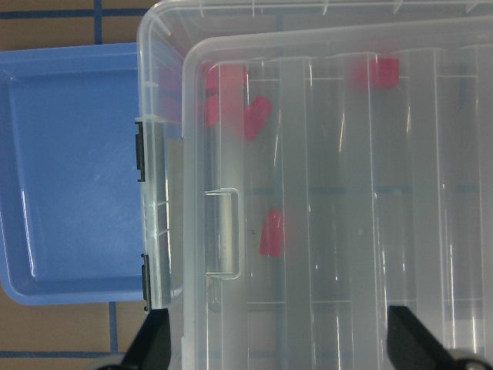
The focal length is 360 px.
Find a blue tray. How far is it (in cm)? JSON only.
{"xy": [69, 169], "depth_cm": 48.4}
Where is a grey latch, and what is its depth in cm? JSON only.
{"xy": [139, 155], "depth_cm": 31.7}
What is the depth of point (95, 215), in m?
0.490
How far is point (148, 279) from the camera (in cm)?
32.9
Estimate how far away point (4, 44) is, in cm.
47.0
